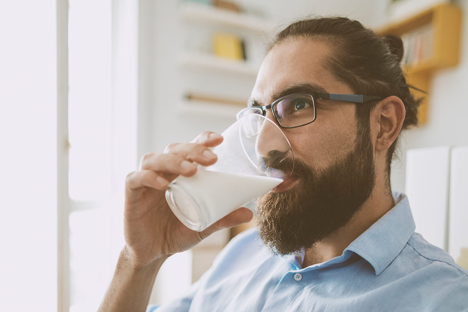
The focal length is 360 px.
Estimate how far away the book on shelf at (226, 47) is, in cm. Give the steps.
Edge pixels: (212, 46), (243, 46)
Actual size ≈ 24.5 cm
Size in the image = 243 − 212 = 31 px
Distance = focal length × actual size / size in the image = 360 × 24.5 / 31 = 284.5 cm
